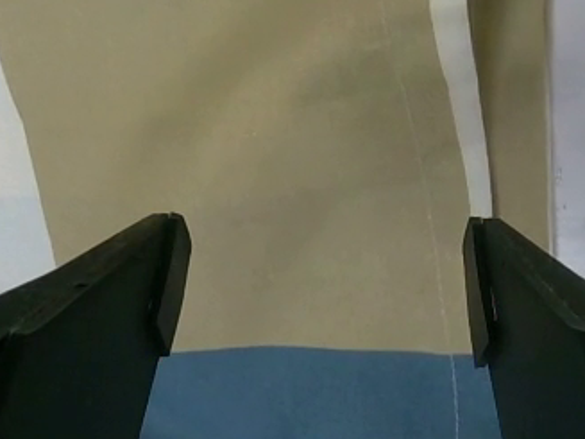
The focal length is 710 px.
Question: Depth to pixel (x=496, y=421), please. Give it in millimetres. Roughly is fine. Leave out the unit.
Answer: 234

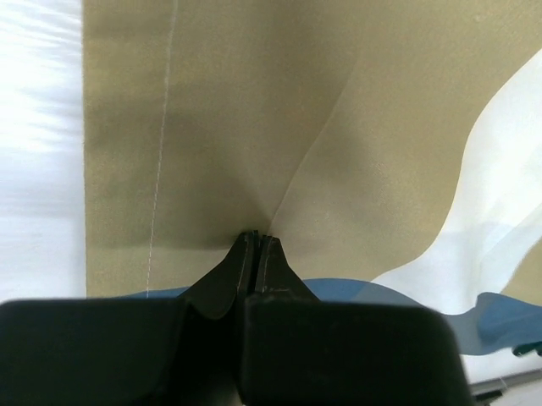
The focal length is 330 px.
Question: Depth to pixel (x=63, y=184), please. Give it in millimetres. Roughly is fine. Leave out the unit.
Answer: 106

